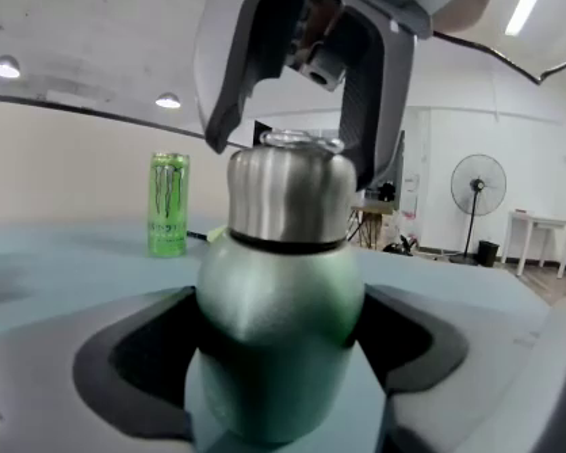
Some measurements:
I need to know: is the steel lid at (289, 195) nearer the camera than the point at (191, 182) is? Yep.
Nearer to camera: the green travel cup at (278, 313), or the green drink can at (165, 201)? The green travel cup is closer to the camera.
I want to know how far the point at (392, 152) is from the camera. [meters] Roughly 0.077 meters from the viewpoint.
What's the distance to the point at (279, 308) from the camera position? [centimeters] 7.9 centimeters, roughly.
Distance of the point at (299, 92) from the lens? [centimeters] Roughly 323.6 centimeters from the viewpoint.
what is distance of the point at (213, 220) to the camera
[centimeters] About 54.1 centimeters.
